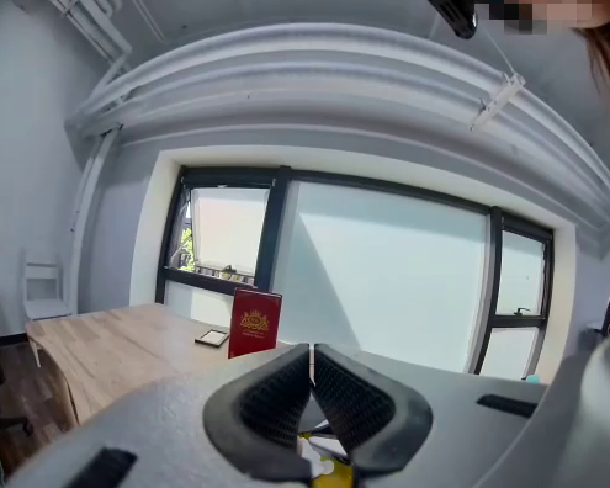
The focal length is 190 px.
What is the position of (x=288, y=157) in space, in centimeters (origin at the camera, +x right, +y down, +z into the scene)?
(-10.3, -55.7, 113.2)

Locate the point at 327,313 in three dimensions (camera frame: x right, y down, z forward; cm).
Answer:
(15.0, 47.3, 120.1)

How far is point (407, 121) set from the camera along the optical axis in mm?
890

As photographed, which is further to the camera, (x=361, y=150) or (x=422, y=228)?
(x=422, y=228)

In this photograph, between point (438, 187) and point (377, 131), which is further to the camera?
point (438, 187)

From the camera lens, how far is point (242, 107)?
1.016 meters

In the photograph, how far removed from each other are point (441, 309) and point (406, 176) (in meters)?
0.972

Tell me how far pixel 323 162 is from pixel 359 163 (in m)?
0.224

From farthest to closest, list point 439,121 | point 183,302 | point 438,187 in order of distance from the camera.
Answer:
point 183,302, point 438,187, point 439,121

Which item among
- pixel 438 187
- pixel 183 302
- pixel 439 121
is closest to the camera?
pixel 439 121

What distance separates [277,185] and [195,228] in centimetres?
88.4

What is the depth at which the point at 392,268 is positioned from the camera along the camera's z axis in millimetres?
1187

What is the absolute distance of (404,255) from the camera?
1.186m

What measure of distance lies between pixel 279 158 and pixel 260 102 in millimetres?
365

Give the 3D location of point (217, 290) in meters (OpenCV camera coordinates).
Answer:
(-0.635, 0.330, 1.252)

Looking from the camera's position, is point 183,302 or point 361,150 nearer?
point 361,150

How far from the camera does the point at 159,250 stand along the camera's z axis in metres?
1.290

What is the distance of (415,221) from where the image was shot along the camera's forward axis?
1.203 meters

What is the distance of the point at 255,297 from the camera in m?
0.620

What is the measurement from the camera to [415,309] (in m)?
1.133

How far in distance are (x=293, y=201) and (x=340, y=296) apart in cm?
73.8

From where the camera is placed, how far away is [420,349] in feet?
3.587

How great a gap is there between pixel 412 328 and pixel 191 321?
1.396 metres
